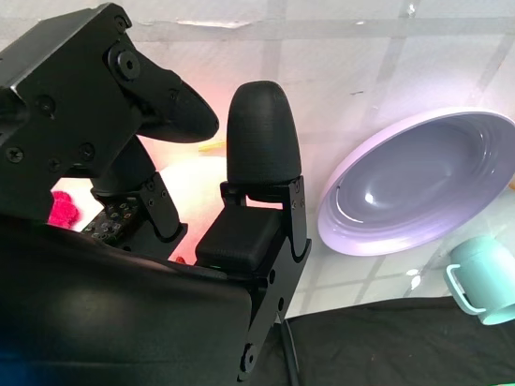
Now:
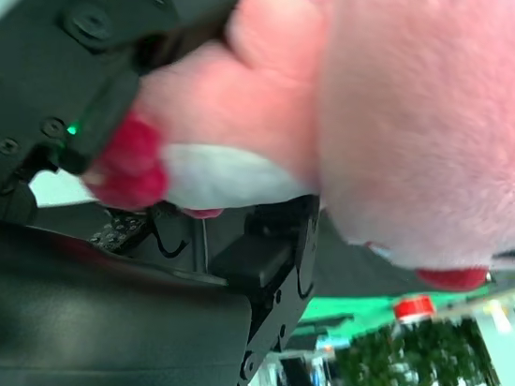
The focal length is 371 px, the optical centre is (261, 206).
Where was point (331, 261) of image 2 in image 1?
[405, 360]
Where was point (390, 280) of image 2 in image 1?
[463, 373]
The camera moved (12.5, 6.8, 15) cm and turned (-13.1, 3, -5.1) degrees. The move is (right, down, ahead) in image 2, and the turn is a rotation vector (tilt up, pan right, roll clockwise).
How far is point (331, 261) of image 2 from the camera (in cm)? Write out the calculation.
In image 1: (405, 360)
Lens distortion: small
Without the rotation = (405, 360) rotated by (13.1, -3, 5.1) degrees = (365, 276)
Disparity in x = 365 − 331 = 34 px
Pixels from centre = 365 − 261 = 104 px
Depth = (focal length × move right − pixels from centre × move ahead) / disparity = (371 × 12.5 − 104 × 15) / 34 = (4637.5 − 1560) / 34 = 3077.5 / 34 = 90.5 cm
